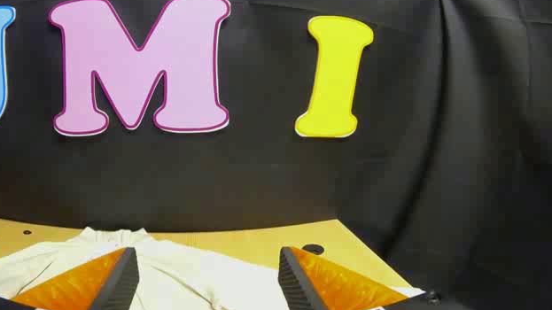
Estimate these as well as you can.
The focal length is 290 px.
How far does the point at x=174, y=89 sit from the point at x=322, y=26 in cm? 36.3 cm
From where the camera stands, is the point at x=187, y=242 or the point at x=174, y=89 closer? the point at x=174, y=89
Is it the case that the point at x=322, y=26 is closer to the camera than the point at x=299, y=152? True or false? true
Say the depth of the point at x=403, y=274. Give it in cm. 78.0 cm
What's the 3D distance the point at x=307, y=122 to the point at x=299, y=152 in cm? 8.3 cm
